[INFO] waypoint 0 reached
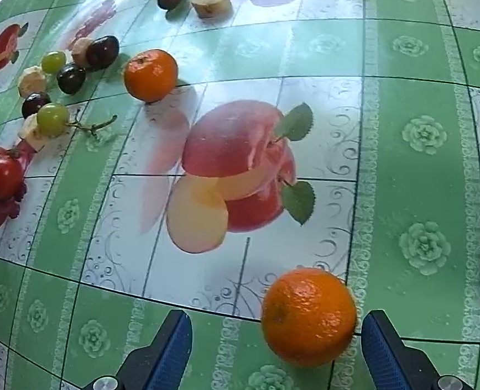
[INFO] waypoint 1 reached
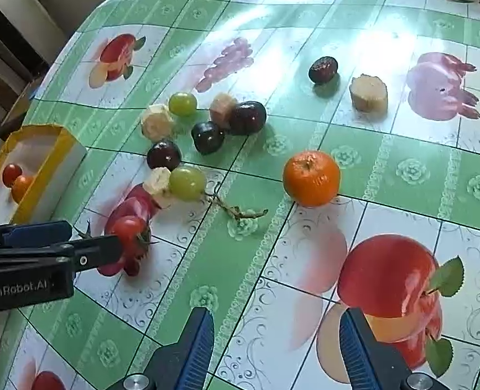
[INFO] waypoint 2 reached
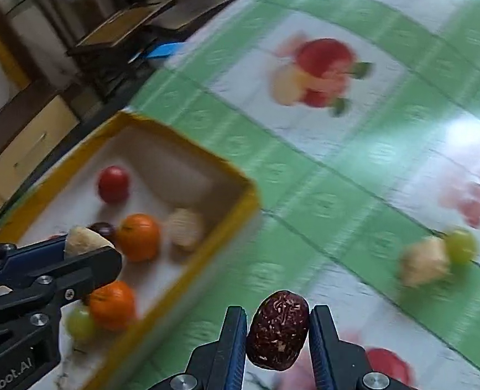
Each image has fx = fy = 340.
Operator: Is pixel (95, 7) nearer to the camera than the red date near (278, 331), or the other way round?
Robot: The red date near (278, 331).
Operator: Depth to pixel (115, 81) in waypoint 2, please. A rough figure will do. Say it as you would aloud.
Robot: One thousand eight hundred twenty-one millimetres.
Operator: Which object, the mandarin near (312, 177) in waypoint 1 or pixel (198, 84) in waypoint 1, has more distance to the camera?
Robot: Pixel (198, 84) in waypoint 1.
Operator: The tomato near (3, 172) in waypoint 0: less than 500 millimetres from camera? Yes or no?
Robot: Yes.
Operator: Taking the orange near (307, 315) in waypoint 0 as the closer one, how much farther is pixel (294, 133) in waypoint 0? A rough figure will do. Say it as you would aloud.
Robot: Seventy-two millimetres.
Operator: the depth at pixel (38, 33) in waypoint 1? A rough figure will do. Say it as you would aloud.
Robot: One thousand five hundred ninety-seven millimetres.
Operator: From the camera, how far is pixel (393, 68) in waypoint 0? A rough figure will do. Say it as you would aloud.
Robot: One hundred seventy-four millimetres.
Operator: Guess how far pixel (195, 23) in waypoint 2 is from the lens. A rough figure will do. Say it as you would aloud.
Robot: One thousand one hundred ninety-four millimetres.
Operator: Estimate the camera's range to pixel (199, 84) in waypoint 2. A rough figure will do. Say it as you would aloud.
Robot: Three hundred thirty-seven millimetres.
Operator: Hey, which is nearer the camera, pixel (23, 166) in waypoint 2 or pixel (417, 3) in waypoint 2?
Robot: Pixel (417, 3) in waypoint 2.
